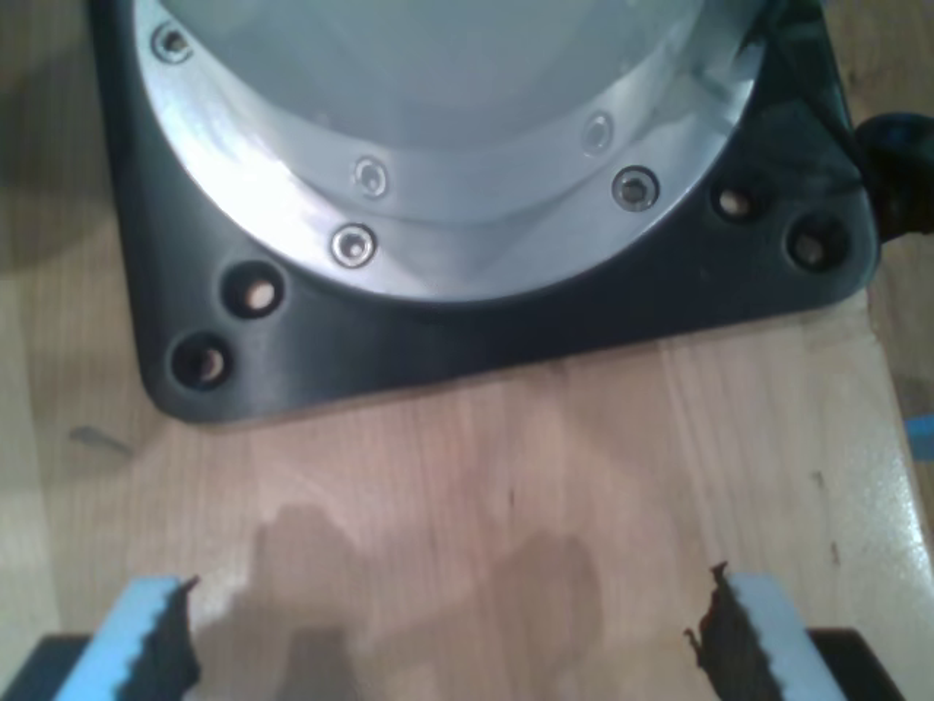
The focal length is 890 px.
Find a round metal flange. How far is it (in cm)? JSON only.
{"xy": [511, 218], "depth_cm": 13.6}
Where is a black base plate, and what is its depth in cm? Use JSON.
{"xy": [705, 270], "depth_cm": 17.5}
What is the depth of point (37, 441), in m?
0.181
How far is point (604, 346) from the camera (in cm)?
17.5
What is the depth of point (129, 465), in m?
0.180
